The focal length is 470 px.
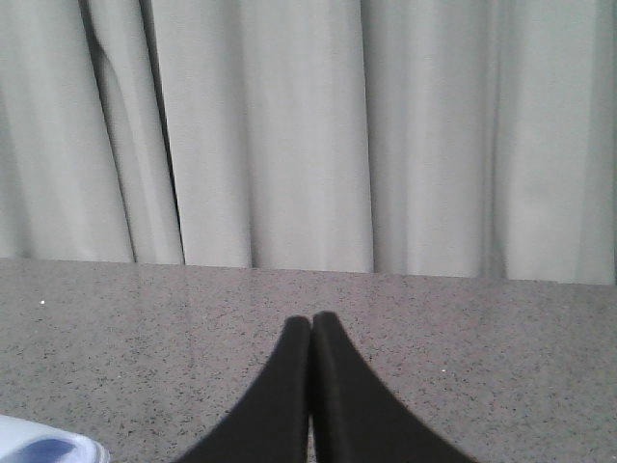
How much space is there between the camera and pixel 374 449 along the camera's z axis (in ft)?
0.21

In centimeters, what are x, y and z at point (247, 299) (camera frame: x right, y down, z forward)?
(-7.8, 9.3, 56.5)

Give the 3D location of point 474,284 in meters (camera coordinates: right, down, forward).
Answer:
(0.203, 0.078, 0.591)

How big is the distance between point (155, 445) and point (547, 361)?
0.34 meters

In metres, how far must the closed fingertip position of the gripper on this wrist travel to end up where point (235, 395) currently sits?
0.31

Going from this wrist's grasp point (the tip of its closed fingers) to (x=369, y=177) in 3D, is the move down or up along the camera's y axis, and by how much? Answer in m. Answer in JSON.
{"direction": "up", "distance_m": 0.089}

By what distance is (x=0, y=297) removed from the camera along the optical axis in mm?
582

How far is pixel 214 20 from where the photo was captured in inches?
22.29

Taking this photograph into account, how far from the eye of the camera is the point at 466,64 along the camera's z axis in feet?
1.78

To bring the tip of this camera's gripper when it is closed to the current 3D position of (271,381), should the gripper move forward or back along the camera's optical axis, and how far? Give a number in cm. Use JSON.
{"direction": "back", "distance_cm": 3.4}

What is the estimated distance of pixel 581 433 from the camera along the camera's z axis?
0.35 metres

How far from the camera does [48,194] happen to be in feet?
2.23

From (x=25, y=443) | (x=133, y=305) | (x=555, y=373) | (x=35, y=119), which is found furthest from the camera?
(x=35, y=119)

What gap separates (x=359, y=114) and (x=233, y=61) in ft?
0.56

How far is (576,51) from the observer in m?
0.51

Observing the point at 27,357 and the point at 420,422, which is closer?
the point at 420,422

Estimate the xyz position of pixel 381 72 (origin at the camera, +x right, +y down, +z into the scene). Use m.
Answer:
(0.083, -0.179, 0.569)

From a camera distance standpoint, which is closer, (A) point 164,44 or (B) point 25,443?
(B) point 25,443

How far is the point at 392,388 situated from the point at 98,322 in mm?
326

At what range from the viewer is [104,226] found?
2.183 feet

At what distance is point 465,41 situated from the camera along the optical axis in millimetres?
535

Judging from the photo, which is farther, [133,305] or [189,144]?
[189,144]

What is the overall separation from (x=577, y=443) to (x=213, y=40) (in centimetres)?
53.9

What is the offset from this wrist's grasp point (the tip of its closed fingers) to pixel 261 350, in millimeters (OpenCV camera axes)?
(-50, 95, 347)

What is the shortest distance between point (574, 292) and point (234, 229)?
0.43 meters

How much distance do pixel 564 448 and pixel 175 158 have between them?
0.51 metres

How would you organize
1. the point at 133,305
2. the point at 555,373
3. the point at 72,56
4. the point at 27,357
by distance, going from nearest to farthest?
1. the point at 555,373
2. the point at 27,357
3. the point at 133,305
4. the point at 72,56
